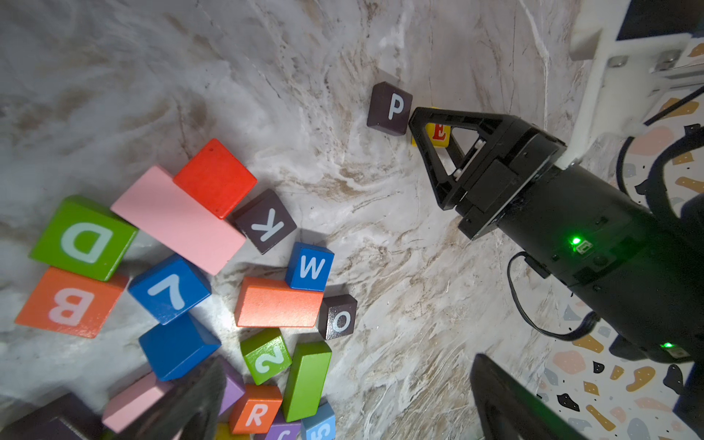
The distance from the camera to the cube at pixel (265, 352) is 7.1 in.
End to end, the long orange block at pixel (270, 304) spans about 2.4 in.
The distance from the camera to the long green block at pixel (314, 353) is 8.1 in.
